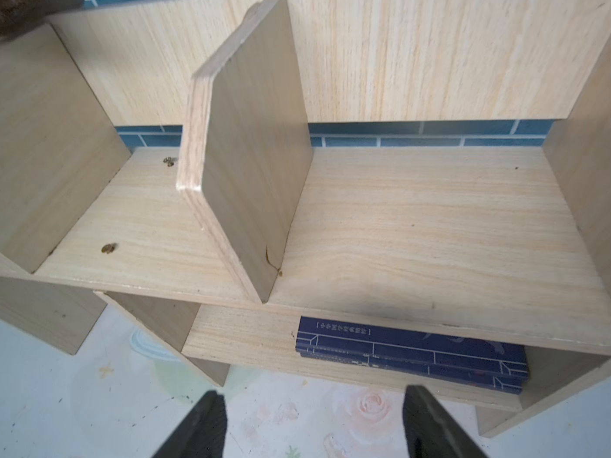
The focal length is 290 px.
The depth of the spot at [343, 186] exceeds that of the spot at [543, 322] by 8.2 cm.
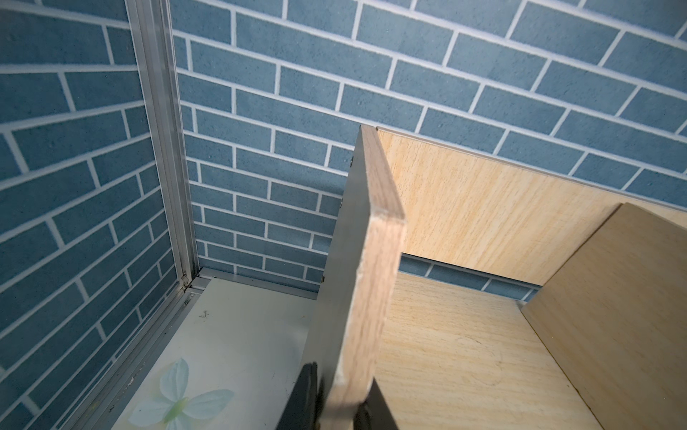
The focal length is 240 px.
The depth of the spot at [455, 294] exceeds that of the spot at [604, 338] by 6.5 cm.
